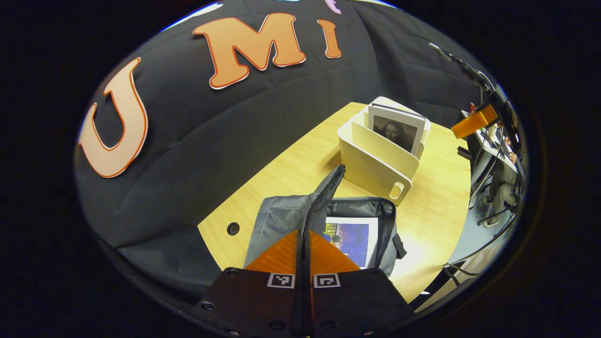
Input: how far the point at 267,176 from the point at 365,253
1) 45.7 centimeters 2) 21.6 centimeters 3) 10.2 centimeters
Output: 1) 45.7 centimeters
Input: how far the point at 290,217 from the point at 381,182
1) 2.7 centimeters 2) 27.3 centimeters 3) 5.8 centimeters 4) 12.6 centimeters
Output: 2) 27.3 centimeters
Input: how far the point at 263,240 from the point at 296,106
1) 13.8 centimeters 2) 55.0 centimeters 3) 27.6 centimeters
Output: 2) 55.0 centimeters
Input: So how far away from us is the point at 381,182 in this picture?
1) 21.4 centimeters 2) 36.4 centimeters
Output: 2) 36.4 centimeters
